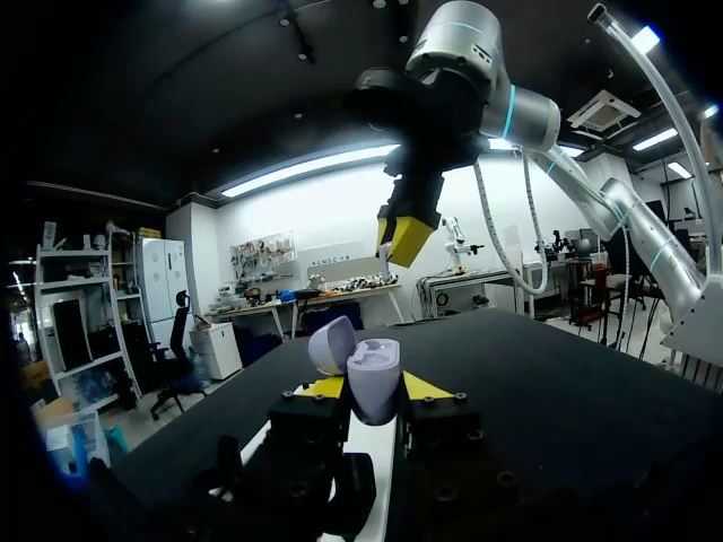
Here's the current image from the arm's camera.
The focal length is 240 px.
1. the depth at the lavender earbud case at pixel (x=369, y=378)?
It's 0.09 m away.
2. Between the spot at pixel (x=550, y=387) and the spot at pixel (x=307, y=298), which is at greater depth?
Farther: the spot at pixel (x=307, y=298)
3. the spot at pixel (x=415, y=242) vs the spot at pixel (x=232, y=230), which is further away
The spot at pixel (x=232, y=230) lies farther out.
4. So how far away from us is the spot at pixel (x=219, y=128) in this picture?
The camera is 2.25 m from the spot at pixel (x=219, y=128).
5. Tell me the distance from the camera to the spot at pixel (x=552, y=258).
Estimated at 2.37 m.
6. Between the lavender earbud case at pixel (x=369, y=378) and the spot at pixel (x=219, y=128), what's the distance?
The distance is about 3.83 m.
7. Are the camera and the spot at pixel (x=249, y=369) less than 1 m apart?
Yes.
